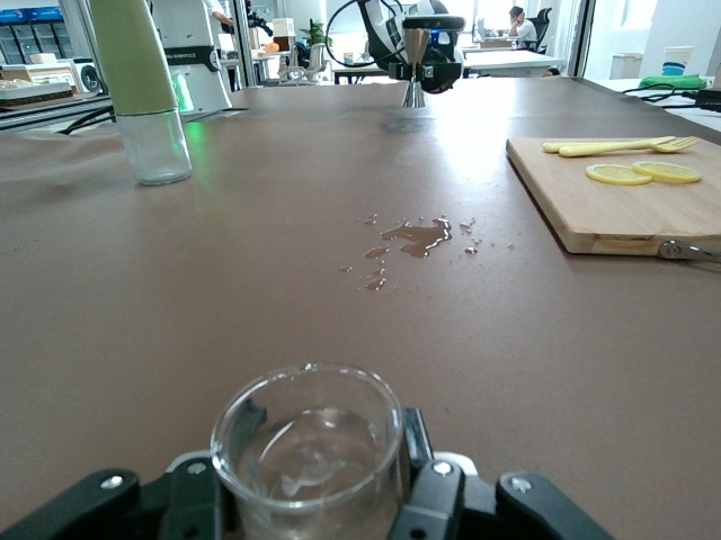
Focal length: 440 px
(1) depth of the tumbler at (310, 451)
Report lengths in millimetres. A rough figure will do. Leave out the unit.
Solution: 154
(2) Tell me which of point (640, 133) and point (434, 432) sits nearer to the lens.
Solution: point (434, 432)
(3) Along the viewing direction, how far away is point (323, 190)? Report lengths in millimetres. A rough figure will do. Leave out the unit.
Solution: 484
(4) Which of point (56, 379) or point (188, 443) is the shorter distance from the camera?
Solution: point (188, 443)
